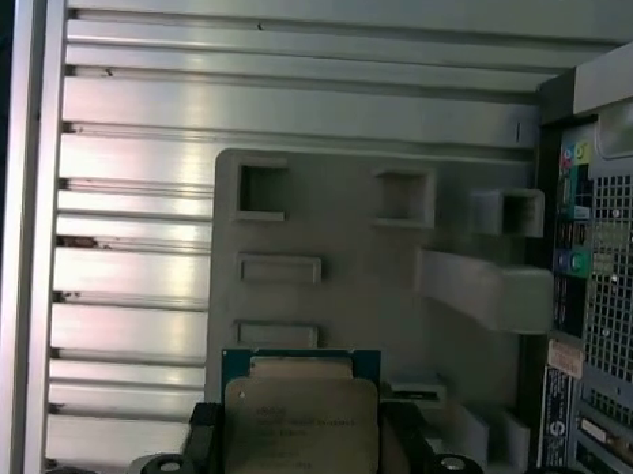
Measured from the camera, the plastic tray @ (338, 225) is 37 centimetres away.
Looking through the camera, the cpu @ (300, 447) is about 15 centimetres away.
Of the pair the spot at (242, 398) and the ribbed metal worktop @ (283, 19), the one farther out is the ribbed metal worktop @ (283, 19).
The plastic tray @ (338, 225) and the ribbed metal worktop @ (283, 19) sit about 15 centimetres from each other.
